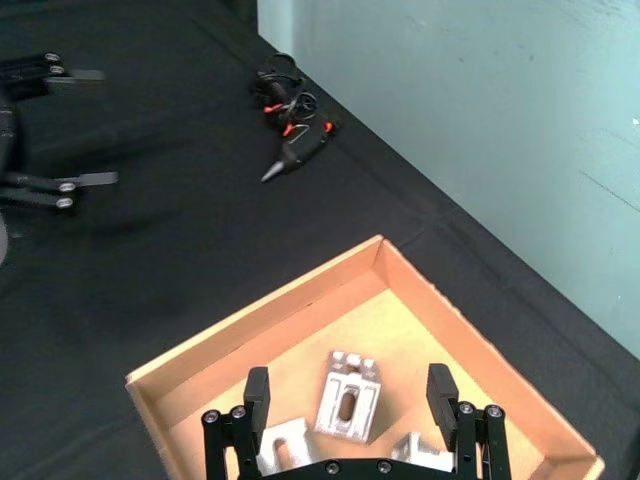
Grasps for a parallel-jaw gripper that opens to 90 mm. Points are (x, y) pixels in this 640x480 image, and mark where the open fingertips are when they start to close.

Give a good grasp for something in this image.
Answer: [[307, 379], [387, 401]]

